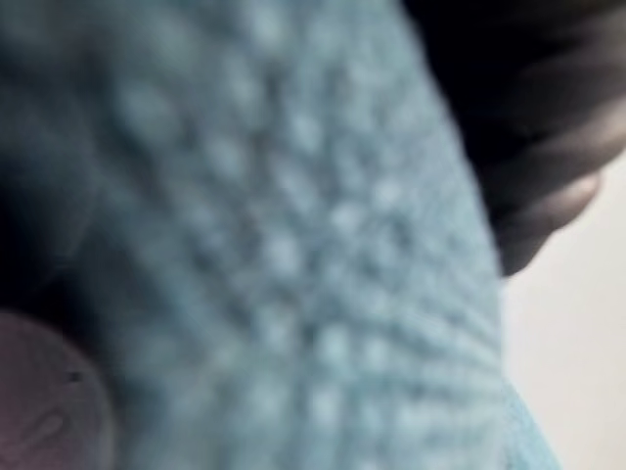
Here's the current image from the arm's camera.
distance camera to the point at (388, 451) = 0.038 m
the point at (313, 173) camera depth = 0.038 m
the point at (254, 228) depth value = 0.034 m
